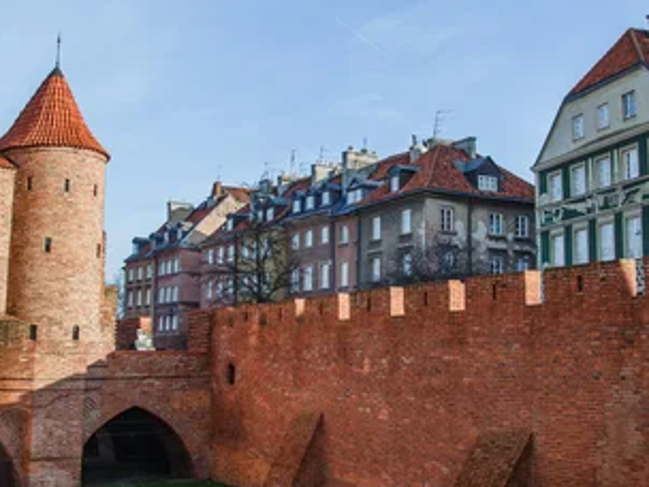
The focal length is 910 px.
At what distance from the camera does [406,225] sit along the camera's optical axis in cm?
3797

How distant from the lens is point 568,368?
1314cm

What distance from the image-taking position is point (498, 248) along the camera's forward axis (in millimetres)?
38448

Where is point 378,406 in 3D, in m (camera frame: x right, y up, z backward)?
(1.07, -3.18, -17.69)

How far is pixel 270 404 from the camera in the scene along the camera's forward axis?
21944 millimetres

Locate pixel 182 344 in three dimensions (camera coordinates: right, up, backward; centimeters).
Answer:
(-603, -432, -3898)

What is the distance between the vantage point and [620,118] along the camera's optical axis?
89.4 feet

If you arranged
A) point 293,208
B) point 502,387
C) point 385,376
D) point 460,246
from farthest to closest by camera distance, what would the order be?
point 293,208
point 460,246
point 385,376
point 502,387

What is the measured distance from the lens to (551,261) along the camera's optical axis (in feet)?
99.4

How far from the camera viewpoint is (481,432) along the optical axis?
14.7 meters

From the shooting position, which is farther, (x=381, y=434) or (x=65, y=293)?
(x=65, y=293)

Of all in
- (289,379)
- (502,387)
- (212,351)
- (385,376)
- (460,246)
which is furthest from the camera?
(460,246)

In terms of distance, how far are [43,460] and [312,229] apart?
23676 mm

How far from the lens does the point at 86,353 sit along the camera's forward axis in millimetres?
22926

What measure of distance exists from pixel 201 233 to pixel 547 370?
4253cm

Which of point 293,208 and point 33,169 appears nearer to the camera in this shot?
point 33,169

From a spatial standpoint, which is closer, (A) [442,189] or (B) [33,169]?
(B) [33,169]

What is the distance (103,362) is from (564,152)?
1616cm

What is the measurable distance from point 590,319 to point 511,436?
7.78 feet

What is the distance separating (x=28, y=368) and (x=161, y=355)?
3.55 meters

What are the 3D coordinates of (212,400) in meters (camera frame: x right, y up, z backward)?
(-3.03, -4.26, -24.83)

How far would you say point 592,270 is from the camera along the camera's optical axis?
1295cm

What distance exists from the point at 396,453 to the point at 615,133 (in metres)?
14.6
